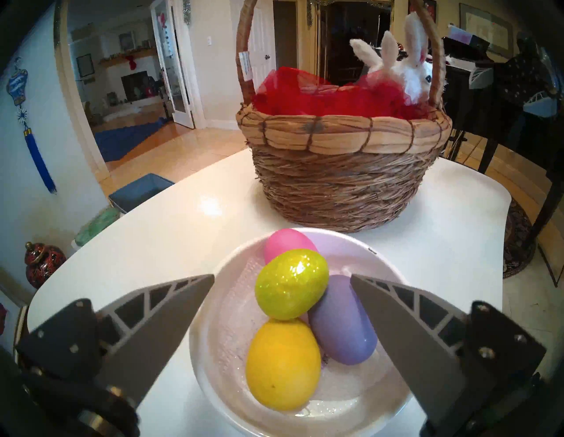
Looking at the glittery lime-green egg located at [291, 283] and the pink egg located at [285, 242], the one further back is the pink egg.
A grasp on the glittery lime-green egg located at [291, 283] requires a jaw opening of about 0.04 m.
Comparing how far the white bowl and the plain yellow egg located at [282, 364] are from the camera, the farther is the white bowl.
